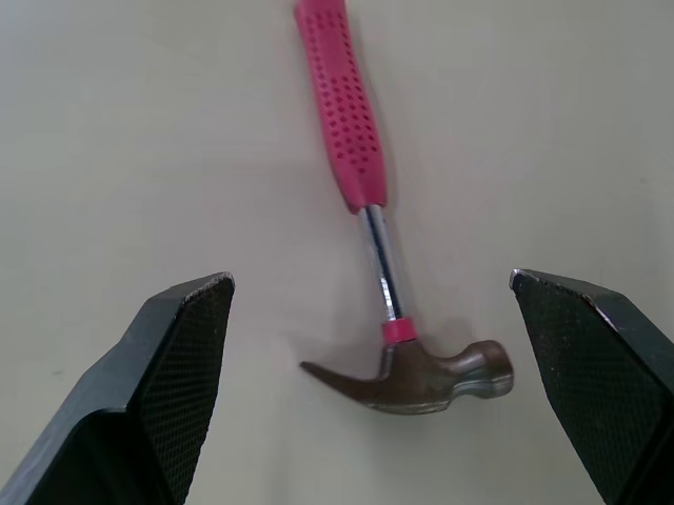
Given pixel x=296, y=395 and pixel x=159, y=463, return the one closer to the camera.
=> pixel x=159, y=463
Given pixel x=428, y=440 and pixel x=202, y=311, return the one closer to the camera.
=> pixel x=202, y=311
Given pixel x=161, y=451 and pixel x=444, y=400, return the one closer to the camera.
=> pixel x=161, y=451
In this image, is pixel x=441, y=387 over 3 in away from the camera?
=> Yes
From pixel x=441, y=387, how far is pixel x=159, y=463 in inches? Just the number.
=> 4.4
If you measured straight from pixel x=161, y=451 to pixel x=296, y=395 with a ruler, what would you get in inches? Just the number.
=> 3.5
Pixel x=202, y=311 and pixel x=428, y=440: distance in inches? Just the number.
=> 4.1
